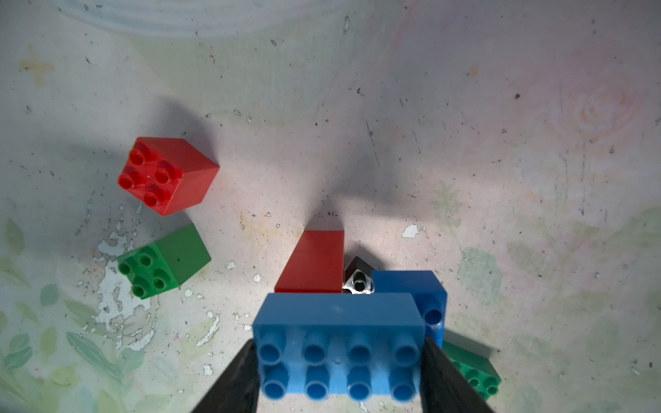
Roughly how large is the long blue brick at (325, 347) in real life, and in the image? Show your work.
True size ≈ 5.4 cm
Edges: (257, 347), (422, 347)
Size in the image = 422 − 257 = 165 px
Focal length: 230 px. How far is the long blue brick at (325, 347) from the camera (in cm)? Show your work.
Distance from the camera = focal length × true size ÷ size in the image = 230 × 5.4 ÷ 165 = 7.5 cm
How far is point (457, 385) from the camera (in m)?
0.067
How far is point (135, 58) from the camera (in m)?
0.165
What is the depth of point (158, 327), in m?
0.215
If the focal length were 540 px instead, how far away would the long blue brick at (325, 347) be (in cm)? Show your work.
Distance from the camera = focal length × true size ÷ size in the image = 540 × 5.4 ÷ 165 = 17.7 cm
